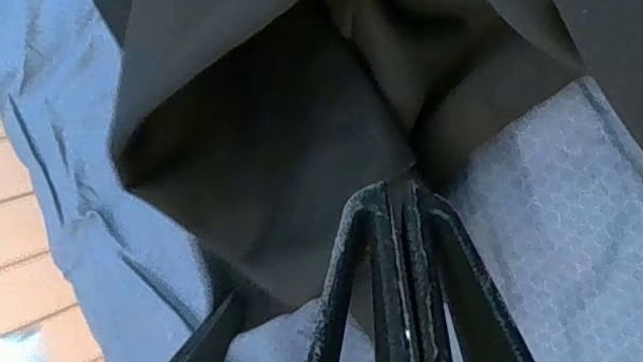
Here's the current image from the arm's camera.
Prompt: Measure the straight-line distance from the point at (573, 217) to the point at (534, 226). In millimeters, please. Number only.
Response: 21

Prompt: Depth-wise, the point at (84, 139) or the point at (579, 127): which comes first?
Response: point at (579, 127)

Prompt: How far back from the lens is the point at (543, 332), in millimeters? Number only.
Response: 336

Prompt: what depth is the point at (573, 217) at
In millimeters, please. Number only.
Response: 311

